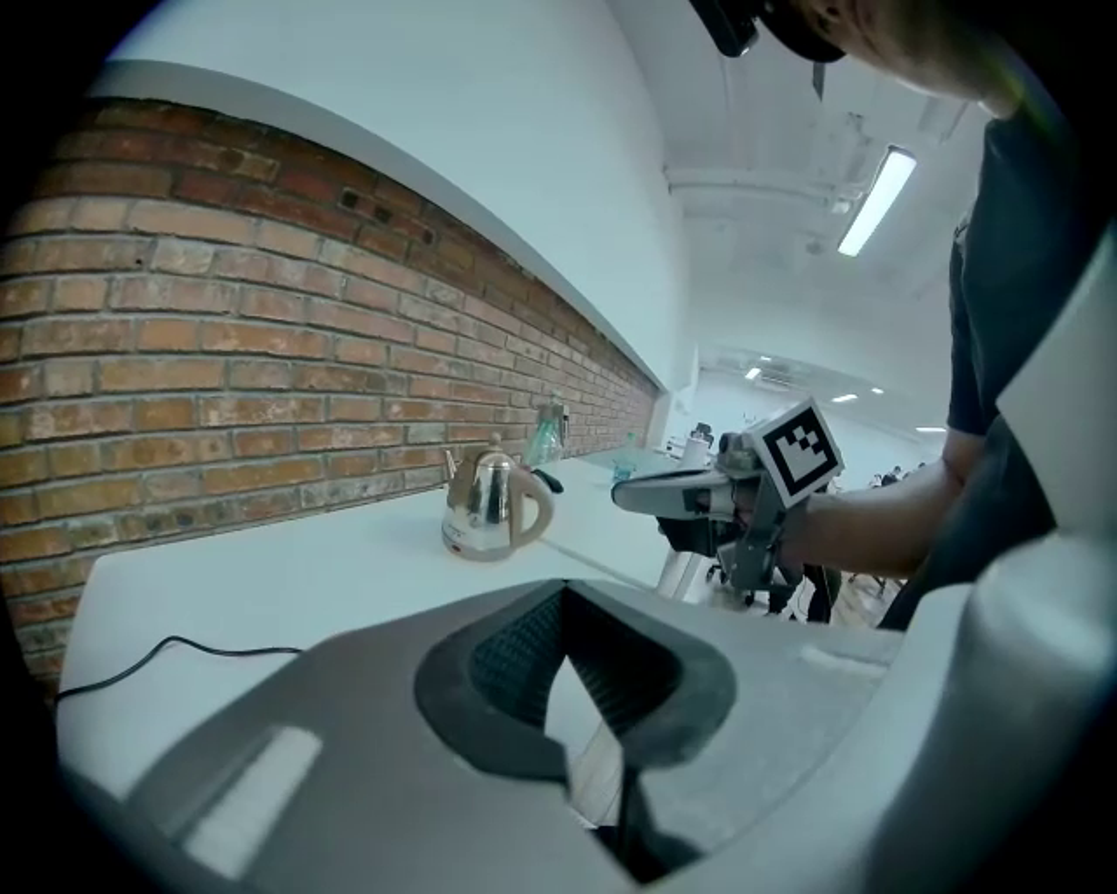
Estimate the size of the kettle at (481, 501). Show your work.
Real span ≈ 18.2 cm
Opposite edges: (454, 472), (521, 543)
Span in pixels = √((521 − 454)² + (543 − 472)²) = 98 px
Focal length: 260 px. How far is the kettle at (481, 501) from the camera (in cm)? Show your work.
Depth = focal length × real span ÷ span in pixels = 260 × 18.2 ÷ 98 = 48.3 cm
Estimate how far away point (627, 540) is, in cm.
62.5
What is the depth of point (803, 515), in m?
0.18
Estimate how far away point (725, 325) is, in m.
2.94
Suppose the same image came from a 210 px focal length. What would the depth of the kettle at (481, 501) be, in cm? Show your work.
Depth = focal length × real span ÷ span in pixels = 210 × 18.2 ÷ 98 = 39.0 cm
